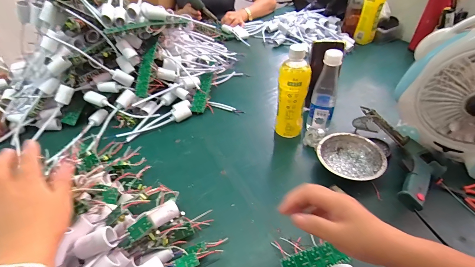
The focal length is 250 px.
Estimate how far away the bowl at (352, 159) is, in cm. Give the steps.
Edges: (317, 144), (386, 169)
Physical span ≈ 15.1 cm
Apparent span = sqrt((386 - 317)^2 + (169 - 144)^2) = 73 px
Depth = focal length * physical span / apparent span = 250 * 15.1 / 73 = 51.7 cm
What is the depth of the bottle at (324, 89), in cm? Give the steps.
Edges: (333, 48), (319, 128)
Physical span ≈ 17.9 cm
Apparent span = sqrt((333 - 319)^2 + (128 - 48)^2) = 81 px
Depth = focal length * physical span / apparent span = 250 * 17.9 / 81 = 55.2 cm
